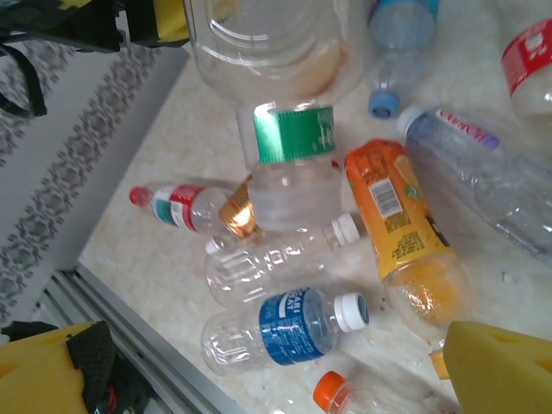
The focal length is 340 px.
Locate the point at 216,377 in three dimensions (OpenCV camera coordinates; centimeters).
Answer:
(-6.8, 18.9, 38.2)

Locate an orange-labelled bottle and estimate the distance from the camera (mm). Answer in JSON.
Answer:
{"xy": [392, 216], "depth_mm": 278}

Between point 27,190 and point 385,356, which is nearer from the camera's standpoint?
point 385,356

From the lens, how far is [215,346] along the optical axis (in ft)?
1.054

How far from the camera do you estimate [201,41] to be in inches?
4.91

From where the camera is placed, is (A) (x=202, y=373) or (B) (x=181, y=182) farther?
(B) (x=181, y=182)

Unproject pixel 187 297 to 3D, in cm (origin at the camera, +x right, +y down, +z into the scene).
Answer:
(-11.9, 11.8, 45.6)

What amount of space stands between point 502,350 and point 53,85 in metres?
0.763

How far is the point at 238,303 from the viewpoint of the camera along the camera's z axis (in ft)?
1.145

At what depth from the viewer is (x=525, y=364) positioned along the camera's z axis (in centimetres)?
6.6

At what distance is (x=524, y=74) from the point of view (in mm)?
269

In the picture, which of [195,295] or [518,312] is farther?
[195,295]

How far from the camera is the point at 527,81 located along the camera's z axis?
0.874 ft

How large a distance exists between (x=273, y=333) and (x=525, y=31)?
32.9 cm

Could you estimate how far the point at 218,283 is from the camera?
0.343 meters

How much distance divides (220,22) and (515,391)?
0.441 ft

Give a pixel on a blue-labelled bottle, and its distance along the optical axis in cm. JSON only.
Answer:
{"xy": [289, 328], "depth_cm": 28.7}

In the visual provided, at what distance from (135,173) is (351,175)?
49.3 cm

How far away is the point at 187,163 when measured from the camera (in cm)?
57.9
